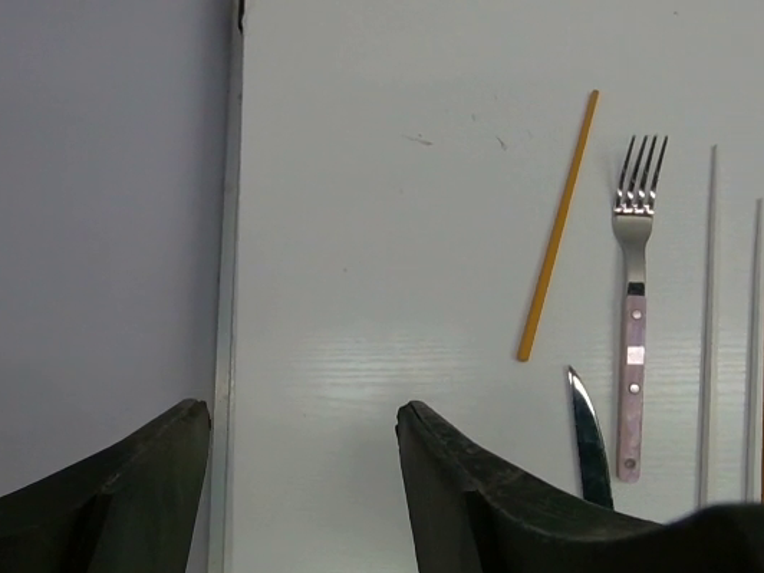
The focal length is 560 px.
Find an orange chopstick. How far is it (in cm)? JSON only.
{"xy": [549, 262], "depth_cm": 36.4}
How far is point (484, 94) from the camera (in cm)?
38.2
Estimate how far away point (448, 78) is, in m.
0.39
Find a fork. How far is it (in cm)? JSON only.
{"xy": [635, 204], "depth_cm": 35.9}
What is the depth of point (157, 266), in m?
0.40
